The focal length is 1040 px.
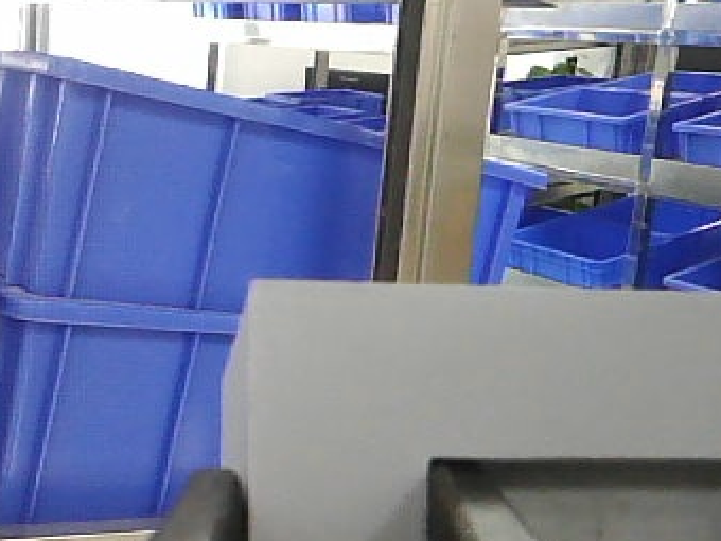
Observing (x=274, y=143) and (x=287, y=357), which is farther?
(x=274, y=143)

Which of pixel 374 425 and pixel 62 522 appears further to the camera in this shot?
pixel 62 522

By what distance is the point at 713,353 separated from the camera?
12.8cm

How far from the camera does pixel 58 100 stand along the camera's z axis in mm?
692

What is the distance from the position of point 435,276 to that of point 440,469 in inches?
25.78

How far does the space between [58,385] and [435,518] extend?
64.6cm

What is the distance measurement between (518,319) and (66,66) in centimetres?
61.6

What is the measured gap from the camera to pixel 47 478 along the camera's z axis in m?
0.733

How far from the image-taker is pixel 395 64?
0.767 m

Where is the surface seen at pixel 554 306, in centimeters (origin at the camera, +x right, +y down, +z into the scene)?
(2.4, 0.4, 12.9)

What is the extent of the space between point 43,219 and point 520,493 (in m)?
0.632

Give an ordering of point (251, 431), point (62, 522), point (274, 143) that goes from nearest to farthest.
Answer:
point (251, 431) → point (62, 522) → point (274, 143)

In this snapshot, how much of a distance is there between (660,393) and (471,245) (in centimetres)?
66.2

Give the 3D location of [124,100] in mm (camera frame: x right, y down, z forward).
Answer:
(-161, -116, 711)

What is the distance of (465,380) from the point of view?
0.124 m

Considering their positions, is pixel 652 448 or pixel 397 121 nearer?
pixel 652 448

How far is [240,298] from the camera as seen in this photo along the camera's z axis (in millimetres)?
797

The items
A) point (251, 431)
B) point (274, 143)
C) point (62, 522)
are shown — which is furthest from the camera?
point (274, 143)

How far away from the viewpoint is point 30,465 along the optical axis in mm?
724

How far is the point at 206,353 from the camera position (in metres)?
0.781

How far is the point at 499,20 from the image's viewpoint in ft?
2.533

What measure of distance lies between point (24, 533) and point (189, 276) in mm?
211

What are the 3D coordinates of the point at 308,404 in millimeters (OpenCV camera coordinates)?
(-6, 15, 121)
